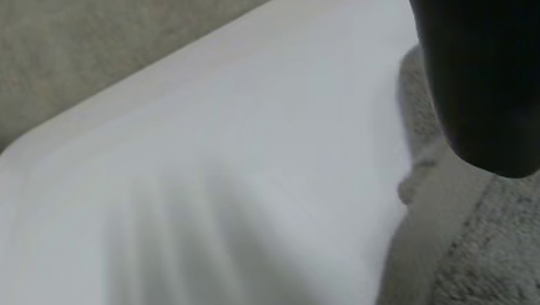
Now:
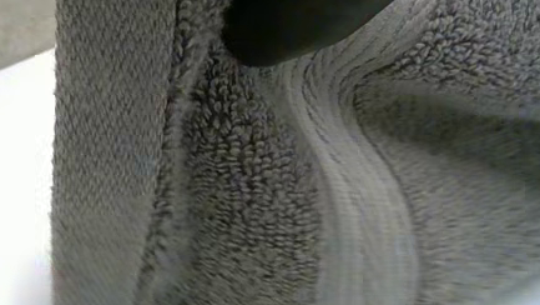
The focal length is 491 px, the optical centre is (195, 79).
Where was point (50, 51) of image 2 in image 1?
[259, 9]
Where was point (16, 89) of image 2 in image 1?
[236, 46]
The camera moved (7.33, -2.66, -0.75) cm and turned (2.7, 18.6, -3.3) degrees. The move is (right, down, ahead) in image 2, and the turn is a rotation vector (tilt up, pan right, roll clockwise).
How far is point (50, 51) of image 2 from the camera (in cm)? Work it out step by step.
Match in image 1: (259, 9)
Lens distortion: small
Without the rotation = (259, 9) rotated by (-2.7, -18.6, 3.3) degrees = (101, 31)
Shift in x = 101 - 50 = 51 px
Pixels from centre = 101 - 195 = -94 px
Depth = (focal length * move right - pixels from centre * move ahead) / shift = (491 * 7.33 - (-94) * (-0.75)) / 51 = (3599.03 - 70.5) / 51 = 3528.53 / 51 = 69.2 cm
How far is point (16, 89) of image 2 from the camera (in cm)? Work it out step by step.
Match in image 1: (236, 46)
Lens distortion: small
Without the rotation = (236, 46) rotated by (-2.7, -18.6, 3.3) degrees = (76, 67)
Shift in x = 76 - 16 = 60 px
Pixels from centre = 76 - 195 = -119 px
Depth = (focal length * move right - pixels from centre * move ahead) / shift = (491 * 7.33 - (-119) * (-0.75)) / 60 = (3599.03 - 89.25) / 60 = 3509.78 / 60 = 58.5 cm
